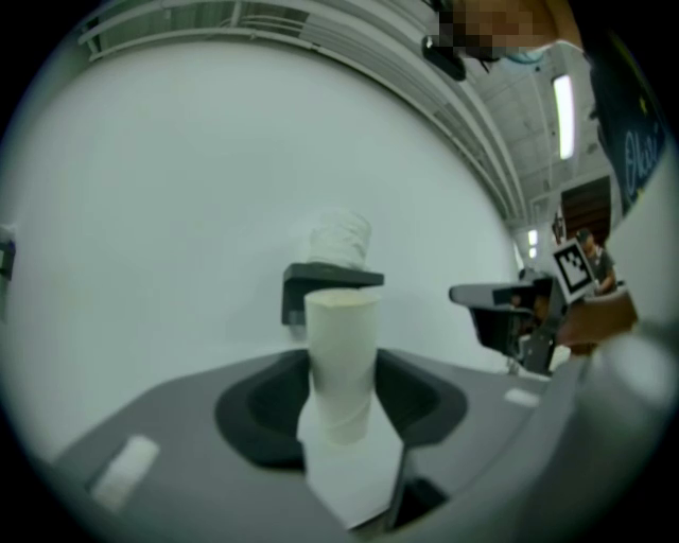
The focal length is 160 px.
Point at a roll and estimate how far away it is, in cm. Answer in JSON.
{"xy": [342, 235], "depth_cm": 25.2}
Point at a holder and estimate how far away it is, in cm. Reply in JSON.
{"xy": [330, 280], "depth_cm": 23.6}
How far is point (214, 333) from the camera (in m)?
0.217
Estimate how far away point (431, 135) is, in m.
0.956
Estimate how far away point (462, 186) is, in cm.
96.2
